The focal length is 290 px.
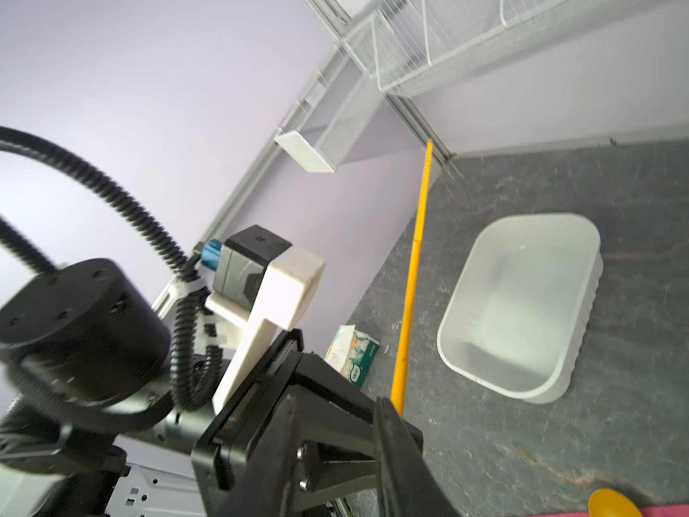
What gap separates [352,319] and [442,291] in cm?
25.3

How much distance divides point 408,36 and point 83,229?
705mm

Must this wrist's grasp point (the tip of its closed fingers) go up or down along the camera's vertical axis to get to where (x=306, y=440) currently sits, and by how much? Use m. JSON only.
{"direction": "down", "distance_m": 0.046}

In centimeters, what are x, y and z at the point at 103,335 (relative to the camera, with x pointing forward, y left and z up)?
(14.6, 12.4, -3.7)

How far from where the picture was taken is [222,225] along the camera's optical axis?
1.963 feet

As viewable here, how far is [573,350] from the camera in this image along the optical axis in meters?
0.348

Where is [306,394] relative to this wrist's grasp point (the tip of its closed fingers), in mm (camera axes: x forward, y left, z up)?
(65, 17, -23)

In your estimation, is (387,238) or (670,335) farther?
(387,238)

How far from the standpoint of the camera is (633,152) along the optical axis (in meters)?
0.449

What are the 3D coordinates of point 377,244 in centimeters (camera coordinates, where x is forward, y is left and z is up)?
(79.0, -8.9, 3.7)

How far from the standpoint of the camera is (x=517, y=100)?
0.556 m

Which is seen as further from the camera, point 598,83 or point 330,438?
point 598,83

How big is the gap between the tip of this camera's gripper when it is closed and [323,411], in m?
0.068

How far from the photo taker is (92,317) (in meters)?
0.140

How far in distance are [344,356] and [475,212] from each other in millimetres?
393

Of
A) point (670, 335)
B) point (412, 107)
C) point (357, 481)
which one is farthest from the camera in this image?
point (412, 107)

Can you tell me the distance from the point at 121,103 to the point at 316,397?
62.3 cm

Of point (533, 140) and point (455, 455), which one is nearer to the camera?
point (455, 455)

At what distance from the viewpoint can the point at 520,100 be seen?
0.552 metres

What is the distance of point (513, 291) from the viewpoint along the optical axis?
472 mm

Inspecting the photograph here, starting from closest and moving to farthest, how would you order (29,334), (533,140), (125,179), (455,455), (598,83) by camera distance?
1. (29,334)
2. (455,455)
3. (598,83)
4. (125,179)
5. (533,140)

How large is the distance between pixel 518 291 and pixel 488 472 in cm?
24.0

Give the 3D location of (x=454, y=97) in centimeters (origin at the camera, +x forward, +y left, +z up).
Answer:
(64.3, -24.4, 33.6)

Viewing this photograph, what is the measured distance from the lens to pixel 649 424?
0.308 meters

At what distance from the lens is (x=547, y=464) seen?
13.67 inches

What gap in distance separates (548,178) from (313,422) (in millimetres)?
586

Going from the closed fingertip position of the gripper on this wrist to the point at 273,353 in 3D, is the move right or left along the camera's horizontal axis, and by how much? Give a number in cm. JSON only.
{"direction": "left", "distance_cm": 4.4}
